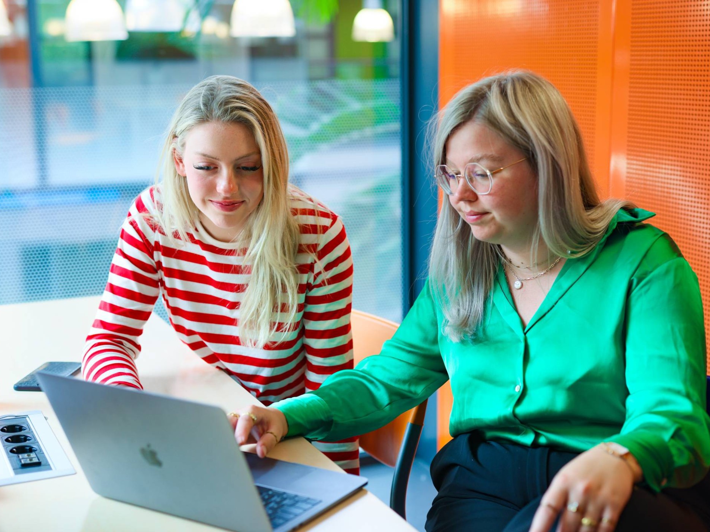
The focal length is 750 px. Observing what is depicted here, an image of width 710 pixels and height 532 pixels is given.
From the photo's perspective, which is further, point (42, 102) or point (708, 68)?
point (42, 102)

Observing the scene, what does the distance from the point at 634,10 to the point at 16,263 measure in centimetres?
223

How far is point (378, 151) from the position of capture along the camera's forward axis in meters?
3.24

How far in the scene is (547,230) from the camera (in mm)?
1352

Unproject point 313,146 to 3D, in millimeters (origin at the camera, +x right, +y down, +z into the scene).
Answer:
(-174, -499, 3108)

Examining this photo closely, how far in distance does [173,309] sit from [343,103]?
5.10 ft

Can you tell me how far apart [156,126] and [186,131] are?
1.20 m

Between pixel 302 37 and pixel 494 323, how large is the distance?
1928mm

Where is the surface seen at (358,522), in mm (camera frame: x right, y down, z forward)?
(4, 359, 1044)

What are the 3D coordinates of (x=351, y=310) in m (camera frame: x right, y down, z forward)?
(-0.01, 0.11, 1.91)

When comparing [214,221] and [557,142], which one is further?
[214,221]

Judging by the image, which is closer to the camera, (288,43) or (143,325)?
(143,325)

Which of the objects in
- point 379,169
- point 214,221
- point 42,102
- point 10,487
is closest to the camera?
point 10,487

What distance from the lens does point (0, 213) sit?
106 inches

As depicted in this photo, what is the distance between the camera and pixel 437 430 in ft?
10.4

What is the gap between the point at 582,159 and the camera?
1.40m

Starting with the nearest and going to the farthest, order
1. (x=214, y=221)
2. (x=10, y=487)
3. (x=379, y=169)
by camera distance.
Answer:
(x=10, y=487), (x=214, y=221), (x=379, y=169)

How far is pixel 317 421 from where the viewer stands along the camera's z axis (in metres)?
1.36

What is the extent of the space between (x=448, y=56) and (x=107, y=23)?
125cm

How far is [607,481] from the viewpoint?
964mm

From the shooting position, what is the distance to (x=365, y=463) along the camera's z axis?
324cm

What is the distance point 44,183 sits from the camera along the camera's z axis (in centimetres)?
273

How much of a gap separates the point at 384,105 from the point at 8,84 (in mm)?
1462
